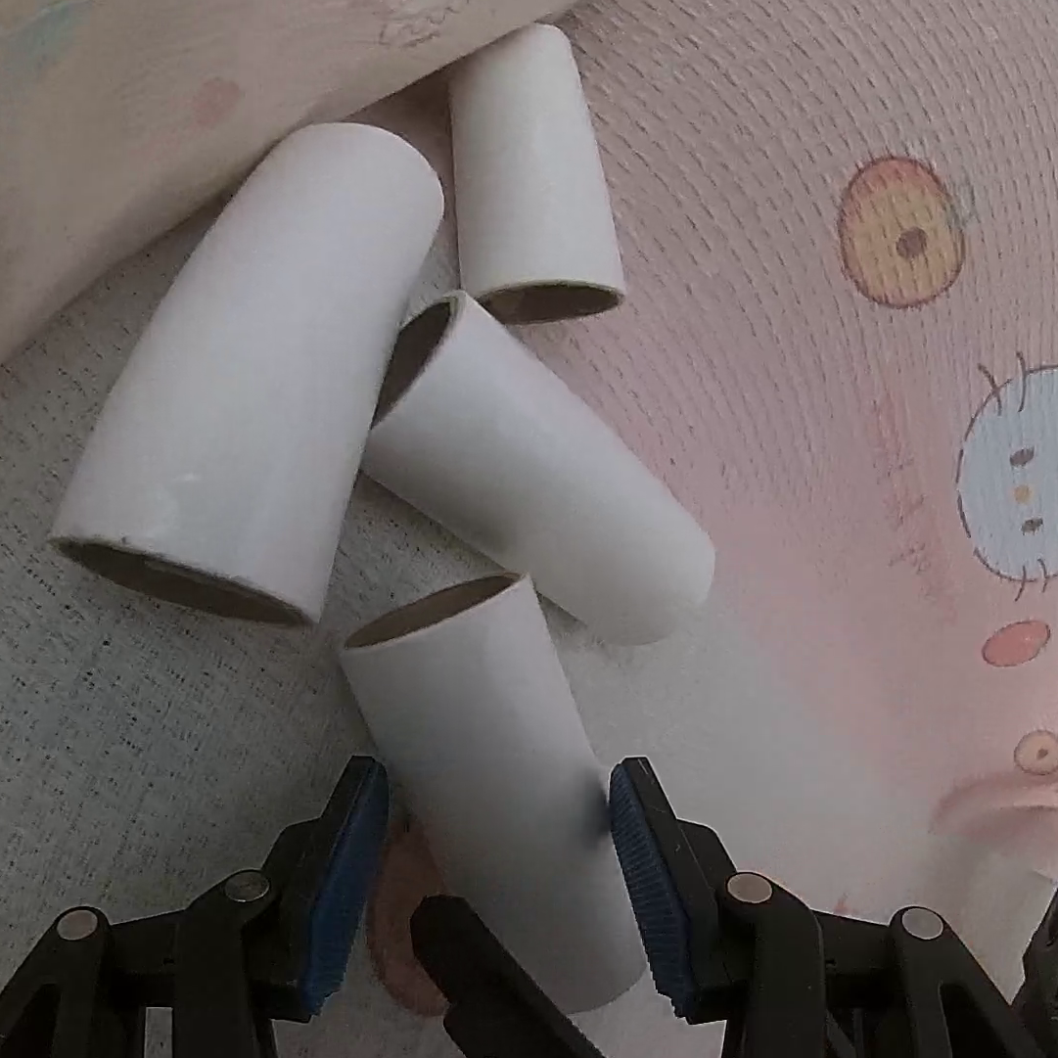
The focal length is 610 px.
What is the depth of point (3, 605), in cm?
9.3
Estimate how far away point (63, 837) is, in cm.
9.6
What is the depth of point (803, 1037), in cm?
4.8
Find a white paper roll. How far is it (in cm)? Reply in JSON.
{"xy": [458, 676], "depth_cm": 10.9}
